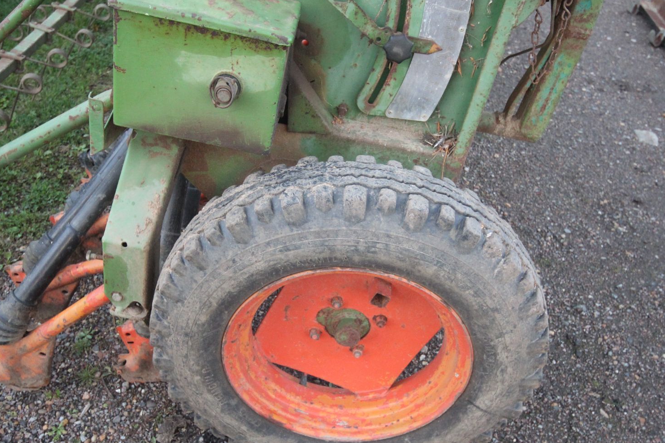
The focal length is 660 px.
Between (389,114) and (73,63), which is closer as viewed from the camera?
(389,114)

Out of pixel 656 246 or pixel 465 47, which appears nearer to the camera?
pixel 465 47

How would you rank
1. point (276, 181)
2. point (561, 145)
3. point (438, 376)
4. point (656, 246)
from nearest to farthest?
point (276, 181)
point (438, 376)
point (656, 246)
point (561, 145)

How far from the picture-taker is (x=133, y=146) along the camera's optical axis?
2.10m

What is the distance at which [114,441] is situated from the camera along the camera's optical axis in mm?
2463

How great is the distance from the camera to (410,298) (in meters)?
2.26

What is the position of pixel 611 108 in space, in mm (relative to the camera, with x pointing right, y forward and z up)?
(2004, 4807, 812)

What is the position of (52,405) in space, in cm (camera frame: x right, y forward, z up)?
(-110, 256, -72)

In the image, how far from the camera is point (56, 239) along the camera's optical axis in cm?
250

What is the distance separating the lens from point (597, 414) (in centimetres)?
275

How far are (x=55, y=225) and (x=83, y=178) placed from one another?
3.11 ft

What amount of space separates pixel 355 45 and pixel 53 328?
1.46 meters

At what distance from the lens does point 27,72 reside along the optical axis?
4291 mm

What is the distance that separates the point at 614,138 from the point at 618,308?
1.65m

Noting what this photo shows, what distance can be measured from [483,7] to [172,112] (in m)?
1.01

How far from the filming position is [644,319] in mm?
3202

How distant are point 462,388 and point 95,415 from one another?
1417 millimetres

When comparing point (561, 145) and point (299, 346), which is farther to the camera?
point (561, 145)

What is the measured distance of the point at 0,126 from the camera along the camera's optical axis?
2.92 m

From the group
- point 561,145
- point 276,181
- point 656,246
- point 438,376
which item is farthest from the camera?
point 561,145

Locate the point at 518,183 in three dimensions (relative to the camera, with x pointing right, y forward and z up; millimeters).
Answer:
(1114, 3986, 223)

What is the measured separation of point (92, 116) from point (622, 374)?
2437 mm

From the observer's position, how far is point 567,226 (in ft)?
12.2
